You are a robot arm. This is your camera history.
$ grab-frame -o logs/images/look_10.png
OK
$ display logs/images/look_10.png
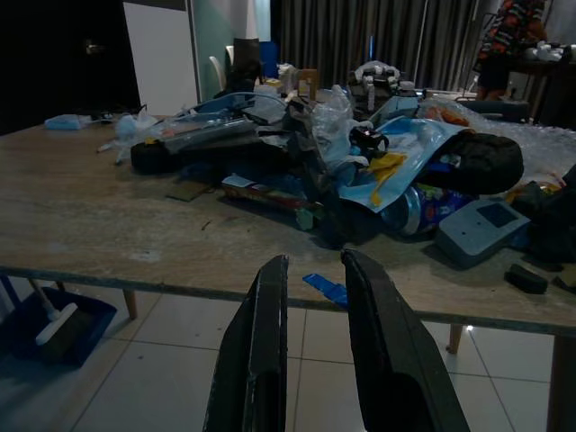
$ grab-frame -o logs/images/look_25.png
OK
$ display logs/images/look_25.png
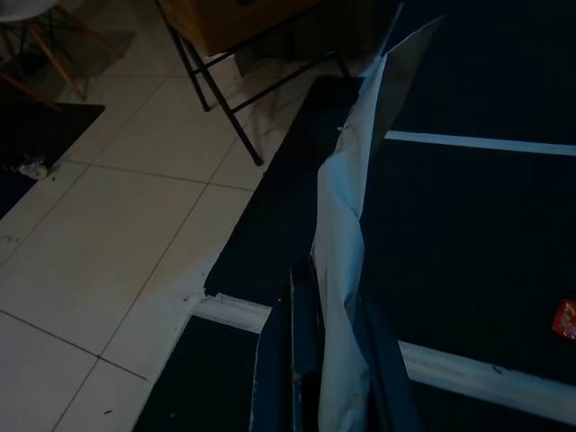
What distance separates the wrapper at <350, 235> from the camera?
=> 7.4 cm
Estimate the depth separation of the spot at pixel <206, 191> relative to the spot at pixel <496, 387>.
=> 49.6 cm
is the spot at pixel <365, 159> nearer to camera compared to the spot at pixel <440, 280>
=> Yes
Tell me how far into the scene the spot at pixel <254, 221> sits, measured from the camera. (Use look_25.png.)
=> 103.1 cm
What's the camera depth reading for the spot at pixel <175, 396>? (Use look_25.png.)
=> 80.8 cm
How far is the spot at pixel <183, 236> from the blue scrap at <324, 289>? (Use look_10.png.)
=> 16.8 cm
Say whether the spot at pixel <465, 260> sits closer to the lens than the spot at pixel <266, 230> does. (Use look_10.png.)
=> Yes
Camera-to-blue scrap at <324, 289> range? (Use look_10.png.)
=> 31.0 cm
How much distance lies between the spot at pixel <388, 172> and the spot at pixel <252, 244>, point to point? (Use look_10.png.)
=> 16.0 cm
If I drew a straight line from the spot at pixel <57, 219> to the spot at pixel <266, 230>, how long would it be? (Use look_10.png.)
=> 24.4 cm
